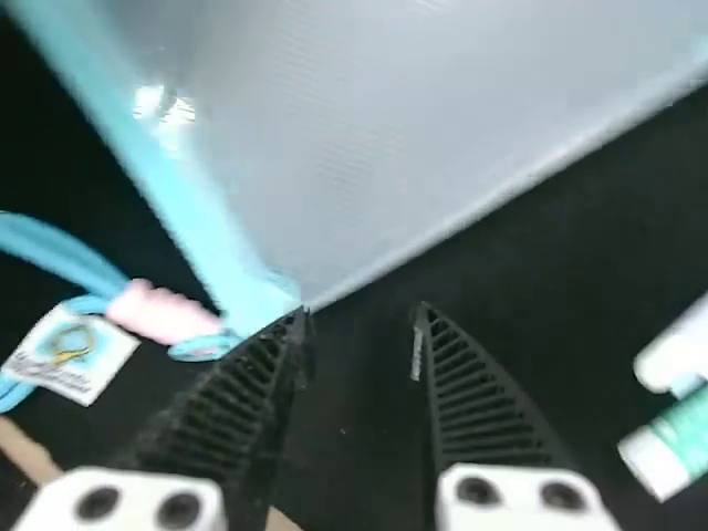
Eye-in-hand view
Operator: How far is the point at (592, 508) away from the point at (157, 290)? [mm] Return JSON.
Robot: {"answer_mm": 137}
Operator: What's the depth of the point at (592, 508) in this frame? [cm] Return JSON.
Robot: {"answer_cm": 7}
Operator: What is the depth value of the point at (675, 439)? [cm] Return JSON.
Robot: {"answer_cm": 17}
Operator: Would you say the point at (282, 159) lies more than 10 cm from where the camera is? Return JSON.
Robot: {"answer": true}
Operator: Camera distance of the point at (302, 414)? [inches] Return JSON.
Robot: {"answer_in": 7}
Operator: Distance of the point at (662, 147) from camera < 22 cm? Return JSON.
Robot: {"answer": true}
